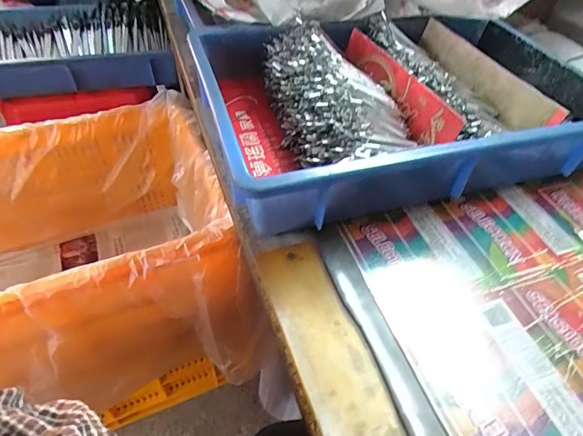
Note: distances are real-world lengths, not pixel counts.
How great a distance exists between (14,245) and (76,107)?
0.959 ft

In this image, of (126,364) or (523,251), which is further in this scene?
(126,364)

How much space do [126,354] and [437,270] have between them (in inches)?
20.16

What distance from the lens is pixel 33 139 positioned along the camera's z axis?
66.3 cm

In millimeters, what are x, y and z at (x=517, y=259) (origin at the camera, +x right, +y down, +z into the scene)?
(209, 38, 359)

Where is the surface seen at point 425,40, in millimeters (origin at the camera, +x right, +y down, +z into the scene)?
(183, -243, 545)

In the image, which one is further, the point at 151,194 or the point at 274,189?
the point at 151,194

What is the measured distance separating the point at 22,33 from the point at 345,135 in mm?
780

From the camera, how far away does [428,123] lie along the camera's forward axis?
404 millimetres

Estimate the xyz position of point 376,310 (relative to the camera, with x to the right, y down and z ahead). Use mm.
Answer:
(69, 74, 317)

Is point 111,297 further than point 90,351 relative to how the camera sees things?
No

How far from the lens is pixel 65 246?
0.81 meters

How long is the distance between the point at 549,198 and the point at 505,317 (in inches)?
6.82

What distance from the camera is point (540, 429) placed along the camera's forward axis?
25.7 cm

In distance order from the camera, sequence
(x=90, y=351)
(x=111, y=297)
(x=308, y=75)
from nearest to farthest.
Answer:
(x=308, y=75) < (x=111, y=297) < (x=90, y=351)

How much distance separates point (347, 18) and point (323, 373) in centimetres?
43.2

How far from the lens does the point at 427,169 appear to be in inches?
13.97

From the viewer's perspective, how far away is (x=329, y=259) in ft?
1.15

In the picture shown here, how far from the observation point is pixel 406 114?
0.43 m

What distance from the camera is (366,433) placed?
253mm

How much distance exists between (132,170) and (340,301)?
59.2 cm

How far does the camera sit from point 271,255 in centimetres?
35.5

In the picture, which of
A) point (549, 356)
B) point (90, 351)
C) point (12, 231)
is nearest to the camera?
point (549, 356)
